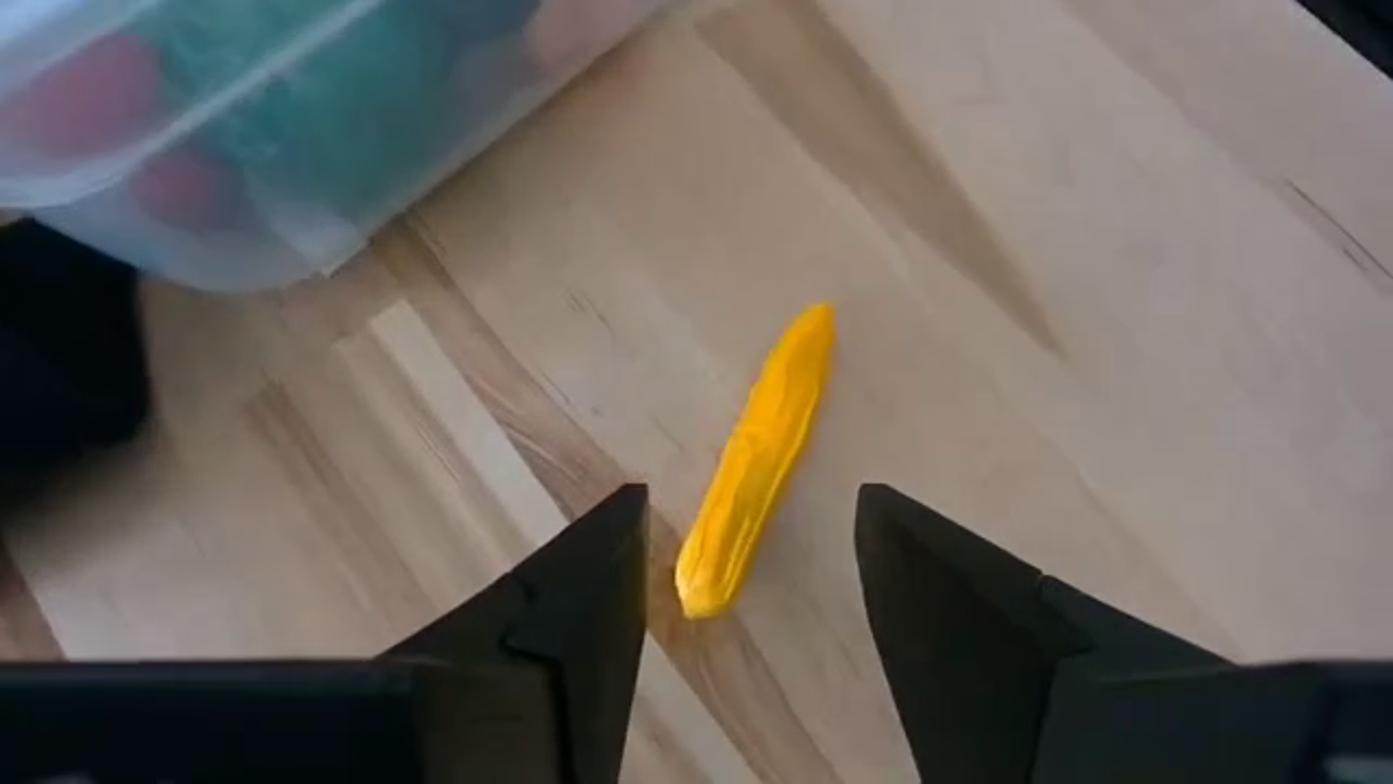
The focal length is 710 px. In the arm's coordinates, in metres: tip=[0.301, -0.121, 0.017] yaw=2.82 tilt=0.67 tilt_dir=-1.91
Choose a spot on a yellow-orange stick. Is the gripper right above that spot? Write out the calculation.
Yellow-orange stick: pixel (767, 443)
Where the gripper would land: (754, 539)
Error right in the picture ~ 0.003 m
Error up in the picture ~ 0.018 m
Picture right, in the arm's axes = (cos(yaw), sin(yaw)) = (cos(2.82), sin(2.82)) = (-0.949, 0.316)
Picture up, in the arm's axes = (-sin(yaw), cos(yaw)) = (-0.316, -0.949)
Move = error right * picture right + error up * picture up = 0.003 * (-0.949, 0.316) + 0.018 * (-0.316, -0.949) = (-0.009, -0.016) m
Target = tip + move = (0.301, -0.121) + (-0.009, -0.016) = (0.292, -0.137) m
Distance to move = sqrt((-0.009)**2 + (-0.016)**2) = 0.018 m
Lined up (within 0.02 m)? 0.018 < 0.02, so yes
